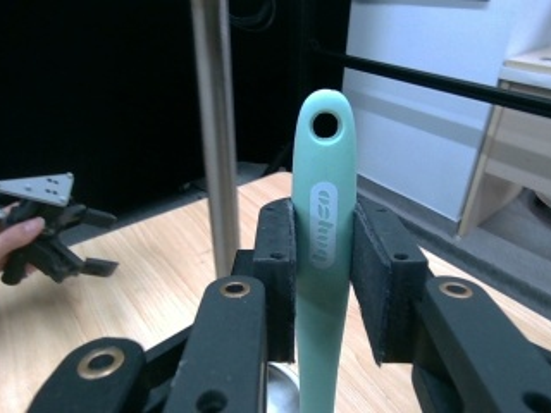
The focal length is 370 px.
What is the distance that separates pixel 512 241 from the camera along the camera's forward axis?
5.033ft

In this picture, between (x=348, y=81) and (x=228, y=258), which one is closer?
(x=228, y=258)

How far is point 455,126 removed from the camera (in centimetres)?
140.6

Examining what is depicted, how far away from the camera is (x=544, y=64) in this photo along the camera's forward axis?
113.8 cm

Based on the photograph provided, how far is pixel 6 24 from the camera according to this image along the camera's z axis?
108.6 cm

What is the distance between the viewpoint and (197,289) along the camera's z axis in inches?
20.77

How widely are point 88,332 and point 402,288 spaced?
490 millimetres

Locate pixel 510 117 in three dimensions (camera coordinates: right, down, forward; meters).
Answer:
(0.827, -0.312, 1.274)

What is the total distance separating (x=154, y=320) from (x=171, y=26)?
1.222 m

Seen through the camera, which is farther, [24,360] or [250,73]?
[250,73]

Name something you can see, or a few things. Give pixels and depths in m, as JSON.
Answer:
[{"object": "handle", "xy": [322, 226], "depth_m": 0.100}]

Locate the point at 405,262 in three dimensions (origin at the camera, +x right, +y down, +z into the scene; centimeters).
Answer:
(2.6, 1.1, 7.3)

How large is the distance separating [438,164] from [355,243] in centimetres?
157.0

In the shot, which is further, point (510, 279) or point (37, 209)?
point (510, 279)

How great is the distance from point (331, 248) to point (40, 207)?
16.75 inches

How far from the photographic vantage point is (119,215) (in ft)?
5.148

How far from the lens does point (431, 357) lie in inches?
2.72

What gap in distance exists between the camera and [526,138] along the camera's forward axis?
1.258 m
